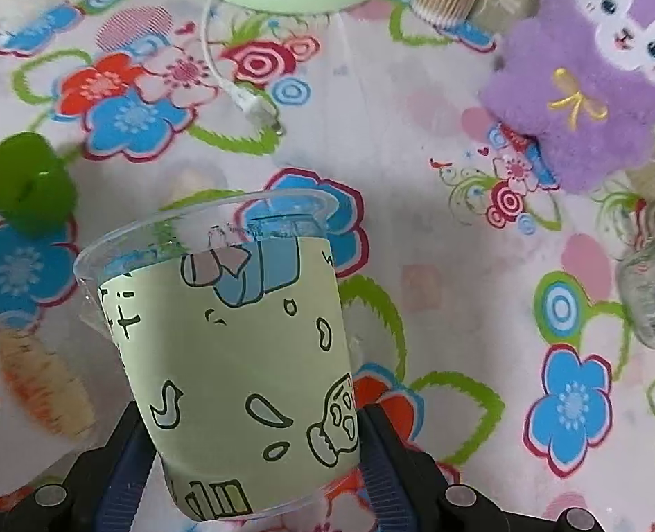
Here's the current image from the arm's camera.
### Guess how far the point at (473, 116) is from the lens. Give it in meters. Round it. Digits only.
0.31

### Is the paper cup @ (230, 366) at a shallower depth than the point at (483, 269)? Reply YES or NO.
YES.

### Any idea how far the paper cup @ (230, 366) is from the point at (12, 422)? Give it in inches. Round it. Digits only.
5

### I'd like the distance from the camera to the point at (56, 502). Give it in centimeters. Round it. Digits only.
6

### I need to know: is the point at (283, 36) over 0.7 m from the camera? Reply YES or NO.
NO.

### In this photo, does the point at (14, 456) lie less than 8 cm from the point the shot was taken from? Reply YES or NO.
NO.

